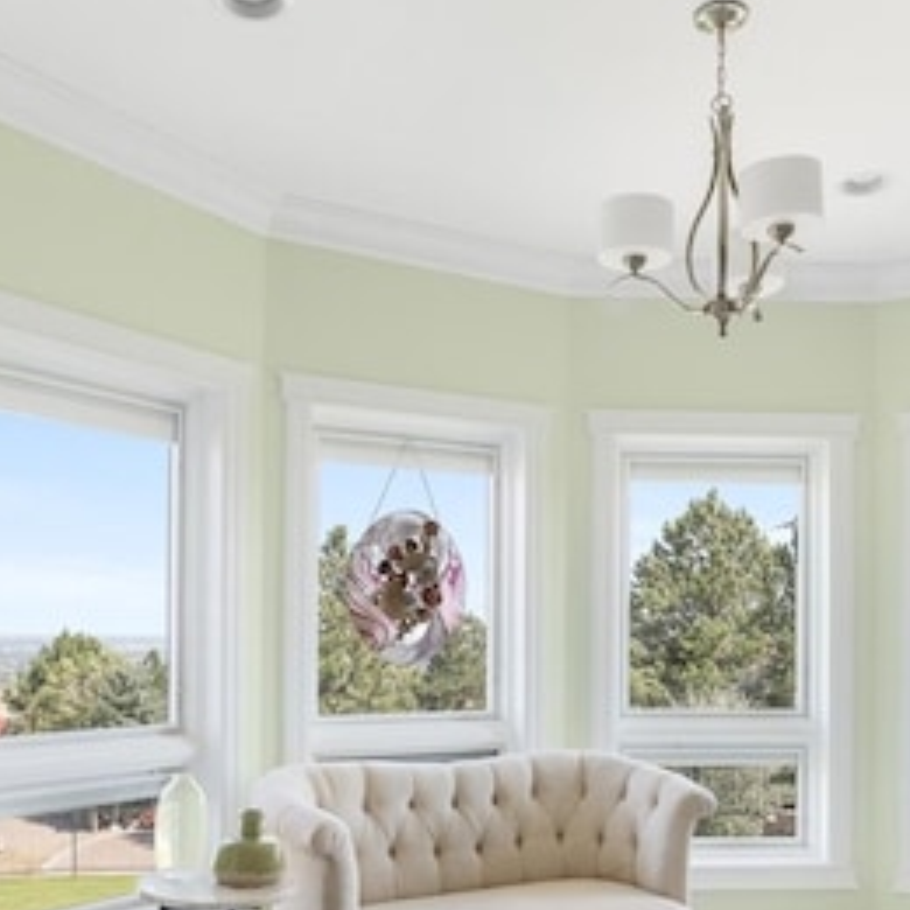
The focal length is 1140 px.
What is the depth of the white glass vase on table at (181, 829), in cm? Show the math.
Edge pixels: (182, 772), (182, 874)
True size ≈ 26.8 cm
Size in pixels = 874 − 772 = 102 px
Depth = focal length × true size ÷ size in pixels = 1140 × 26.8 ÷ 102 = 299.5 cm
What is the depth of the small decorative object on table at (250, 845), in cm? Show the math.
Edge pixels: (248, 807), (248, 890)
True size ≈ 20.9 cm
Size in pixels = 890 − 807 = 83 px
Depth = focal length × true size ÷ size in pixels = 1140 × 20.9 ÷ 83 = 287.1 cm
